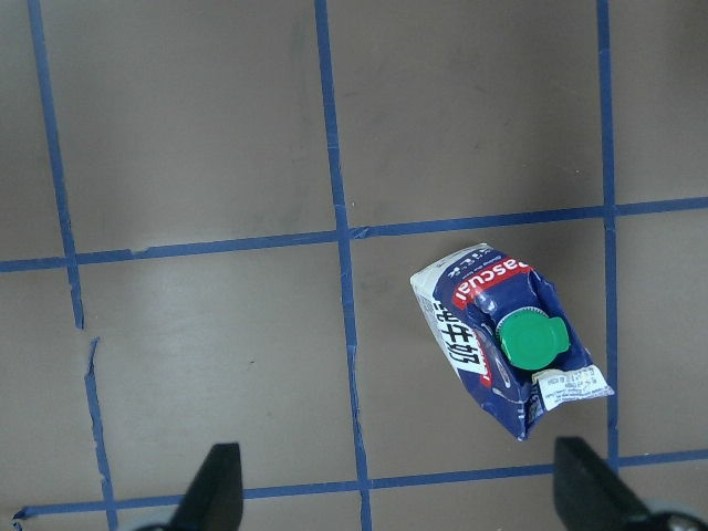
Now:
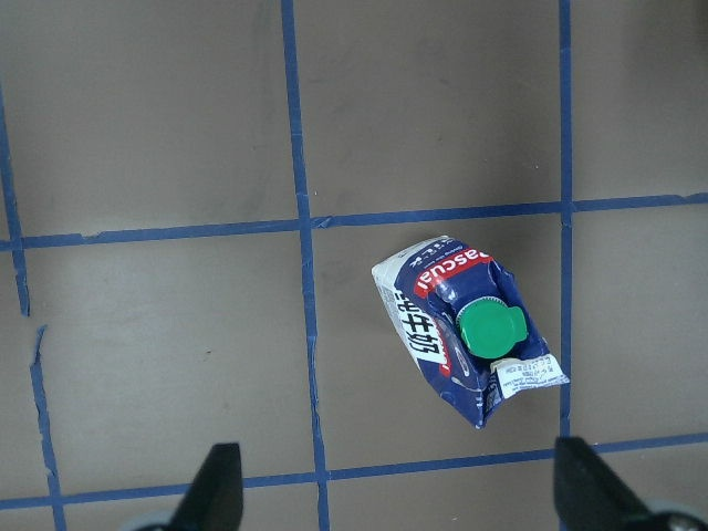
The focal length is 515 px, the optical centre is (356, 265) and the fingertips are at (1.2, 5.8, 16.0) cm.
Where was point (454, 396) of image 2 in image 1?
[495, 407]
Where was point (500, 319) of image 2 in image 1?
[541, 329]
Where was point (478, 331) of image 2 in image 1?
[518, 342]
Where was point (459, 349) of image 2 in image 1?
[500, 360]
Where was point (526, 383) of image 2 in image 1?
[568, 394]
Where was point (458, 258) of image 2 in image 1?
[497, 268]
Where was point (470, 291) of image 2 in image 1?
[510, 301]
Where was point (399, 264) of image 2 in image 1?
[438, 274]
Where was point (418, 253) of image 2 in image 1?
[456, 263]
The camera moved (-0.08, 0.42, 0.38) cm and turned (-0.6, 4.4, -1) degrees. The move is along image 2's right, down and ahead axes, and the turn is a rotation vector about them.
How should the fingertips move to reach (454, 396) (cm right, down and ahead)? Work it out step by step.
Match in image 1: (495, 407)
Lens distortion: small
Corrected for the turn = (495, 407) rotated by (0.6, -4.4, 1) degrees = (451, 401)
Parallax in y = 401 - 396 = 5 px, too small to triangulate
Estimated depth ≈ 30.9 cm
Right of the camera = (x - centre x) * depth / focal length = (454 - 356) * 30.9 / 515 = 5.9 cm
Down from the camera = (y - centre y) * depth / focal length = (396 - 265) * 30.9 / 515 = 7.9 cm
Offset = (right, down, depth) - fingertips = (5.9, 7.9, 30.9) - (1.2, 5.8, 16.0) = (4.7, 2.1, 14.9) cm
Between the fingers? no
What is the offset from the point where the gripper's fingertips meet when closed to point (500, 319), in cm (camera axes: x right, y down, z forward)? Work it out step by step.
Match in image 1: (541, 329)
Lens distortion: small
Corrected for the turn = (541, 329) rotated by (0.6, -4.4, 1) degrees = (496, 325)
Parallax in y = 325 - 319 = 6 px, too small to triangulate
Estimated depth ≈ 27.9 cm
Right of the camera = (x - centre x) * depth / focal length = (500 - 356) * 27.9 / 515 = 7.8 cm
Down from the camera = (y - centre y) * depth / focal length = (319 - 265) * 27.9 / 515 = 2.9 cm
Offset = (right, down, depth) - fingertips = (7.8, 2.9, 27.9) - (1.2, 5.8, 16.0) = (6.6, -2.9, 11.9) cm
Between the fingers? no
